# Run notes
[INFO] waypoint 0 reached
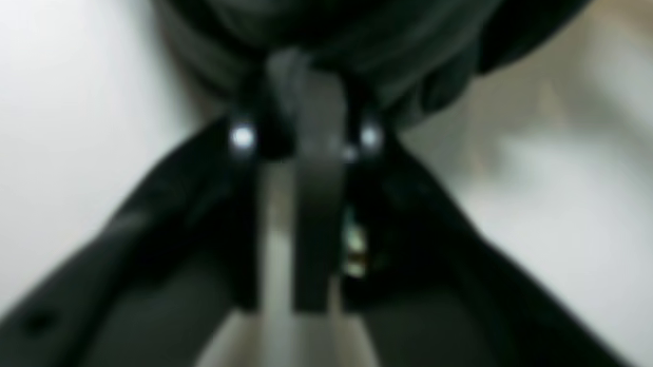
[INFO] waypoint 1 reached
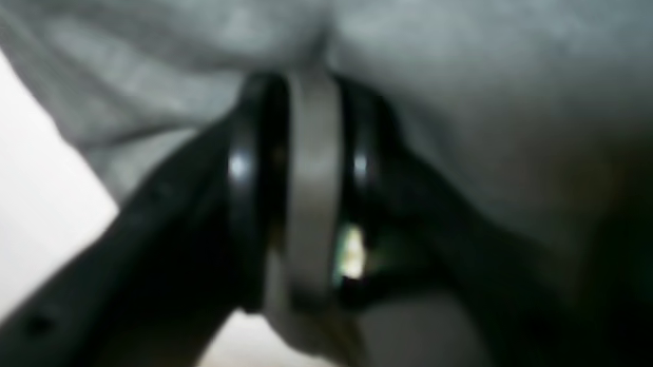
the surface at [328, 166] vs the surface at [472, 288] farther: the surface at [328, 166]
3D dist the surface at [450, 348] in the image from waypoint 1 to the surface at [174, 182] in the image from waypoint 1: 0.04 meters
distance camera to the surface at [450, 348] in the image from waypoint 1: 0.07 meters
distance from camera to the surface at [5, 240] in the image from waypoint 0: 0.11 meters
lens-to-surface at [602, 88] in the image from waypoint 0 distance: 0.18 meters
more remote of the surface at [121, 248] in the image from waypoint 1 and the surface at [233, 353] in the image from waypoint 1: the surface at [233, 353] in the image from waypoint 1
